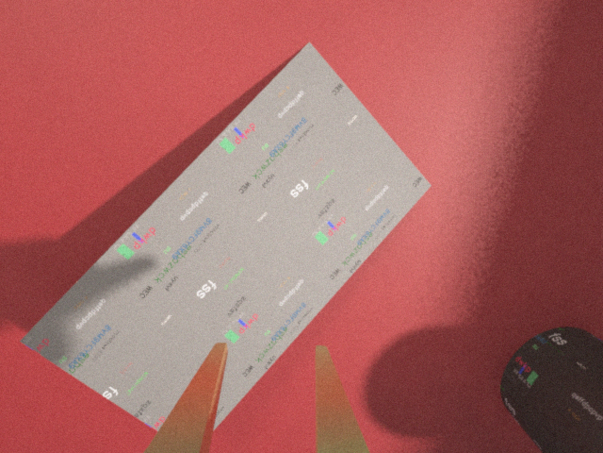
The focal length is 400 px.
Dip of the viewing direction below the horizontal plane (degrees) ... 72°
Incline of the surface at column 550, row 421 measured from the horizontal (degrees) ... 89°
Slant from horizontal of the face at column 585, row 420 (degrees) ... 89°
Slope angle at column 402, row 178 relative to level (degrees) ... 12°
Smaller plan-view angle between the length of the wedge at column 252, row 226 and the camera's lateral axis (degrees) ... 44°
